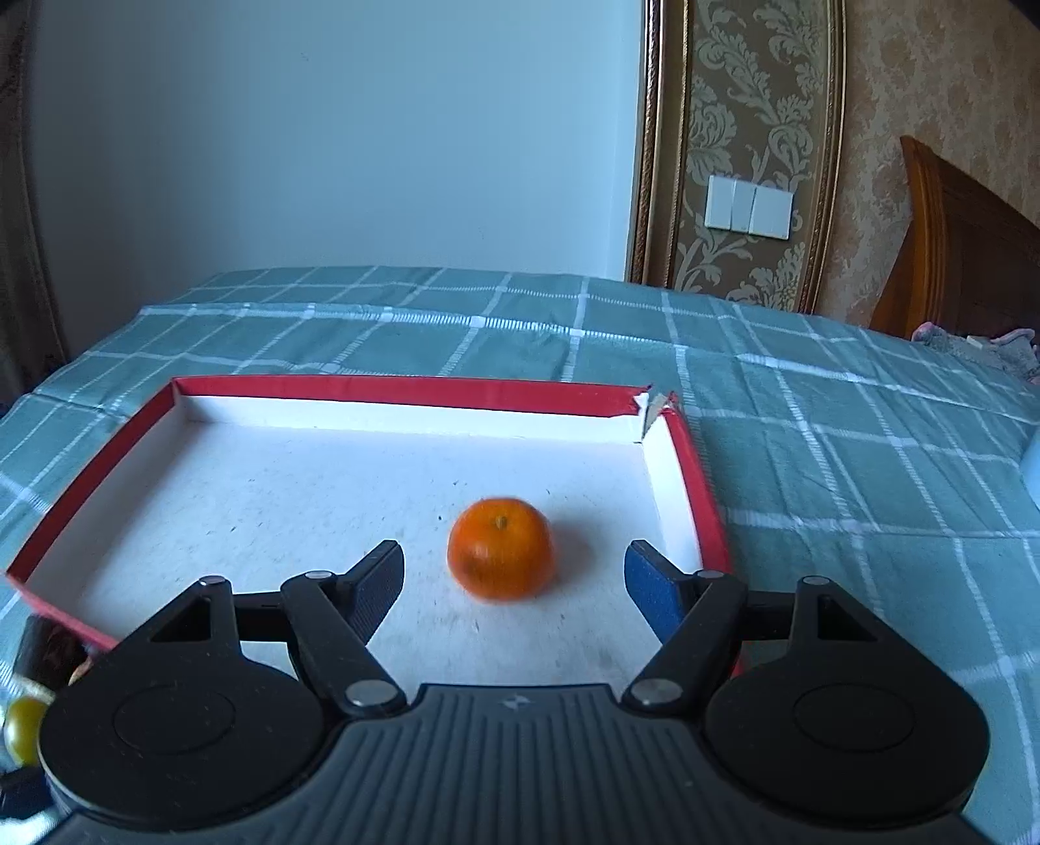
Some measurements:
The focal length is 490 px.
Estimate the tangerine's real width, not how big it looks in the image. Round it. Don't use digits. Four centimetres.
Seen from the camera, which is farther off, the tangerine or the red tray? The red tray.
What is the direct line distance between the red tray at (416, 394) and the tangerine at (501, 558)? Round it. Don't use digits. Thirteen centimetres.
